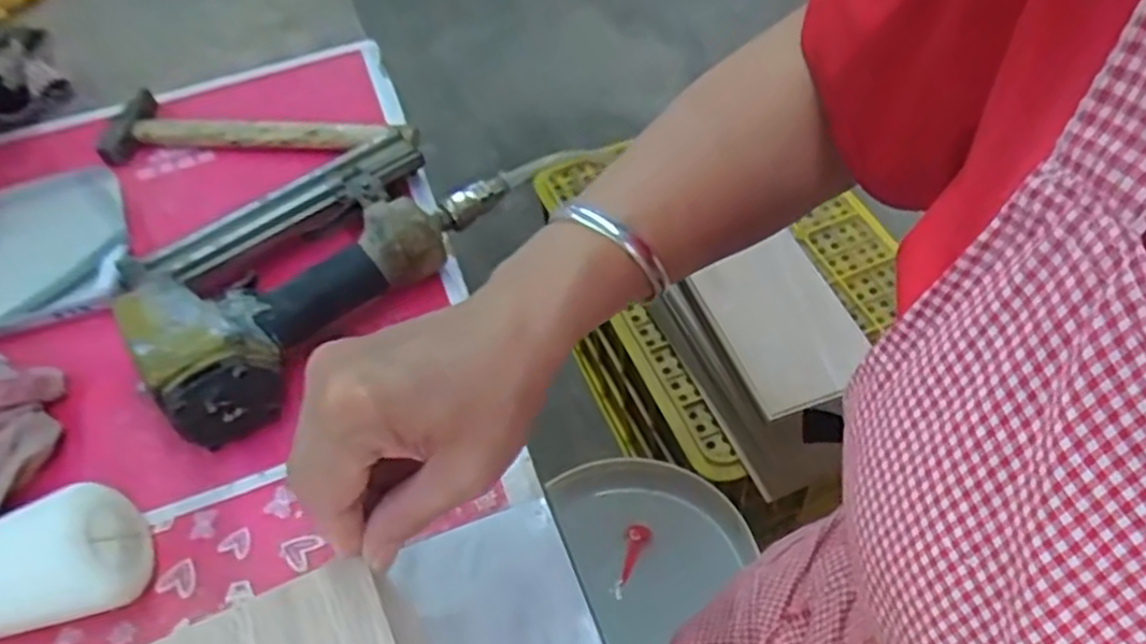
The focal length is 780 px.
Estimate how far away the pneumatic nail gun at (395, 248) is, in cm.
51.3
